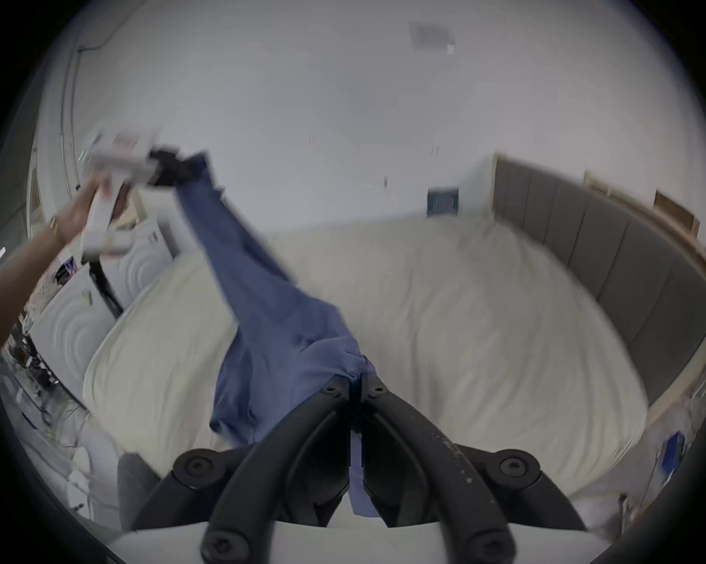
### Report the depth value at the spot at x=416, y=208. In millimeters, please. No need to be exact.
1119 millimeters.

### what is distance of the spot at x=194, y=346 to the camera
In millimeters, please. No need to be exact.
The camera is 532 millimeters from the spot at x=194, y=346.

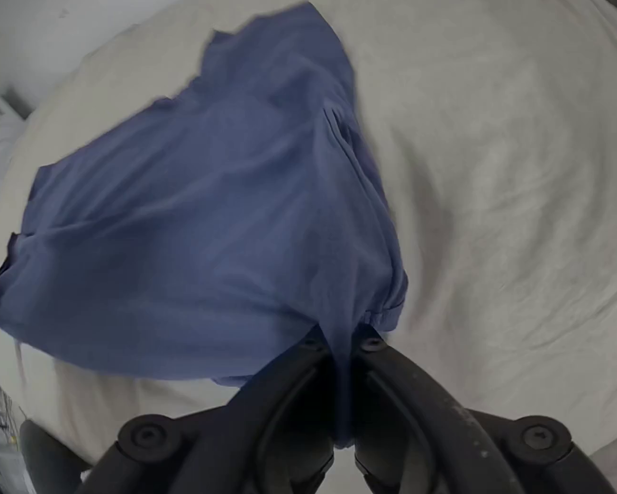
### Report the depth value at the spot at x=220, y=180. In millimeters, please. No need to be exact.
210 millimeters.

### what is distance of the spot at x=411, y=70 to the camera
In millimeters, please. No need to be exact.
The camera is 198 millimeters from the spot at x=411, y=70.

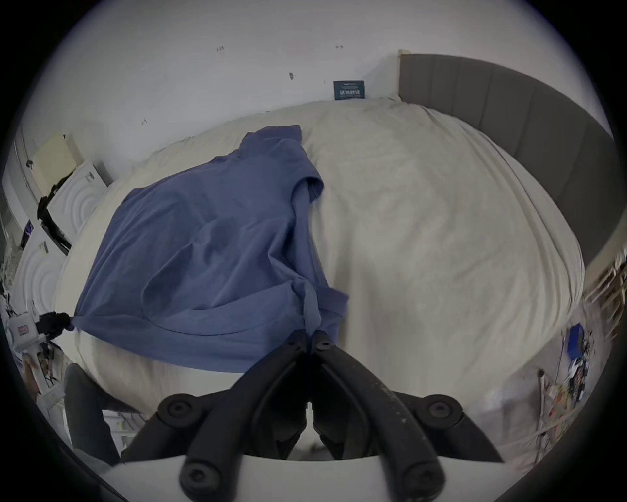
### Report the depth value at the spot at x=384, y=129. In millimeters, please. No need to be exact.
388 millimeters.

### what is distance of the spot at x=353, y=341 to the camera
In millimeters, please. No need to be exact.
The camera is 149 millimeters from the spot at x=353, y=341.

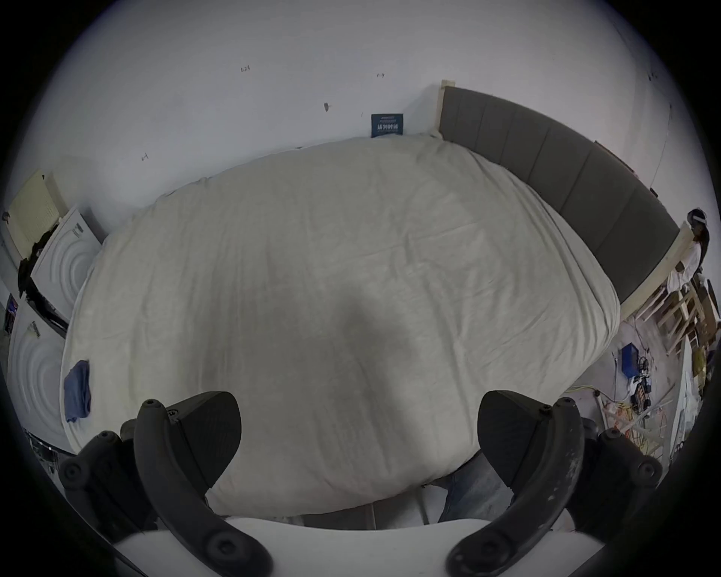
### Report the depth value at the spot at x=322, y=382. In millimeters, please. No need to be exact.
272 millimeters.

### what is distance of the spot at x=308, y=268 to the camera
In millimeters, please. No need to be exact.
The camera is 383 millimeters from the spot at x=308, y=268.

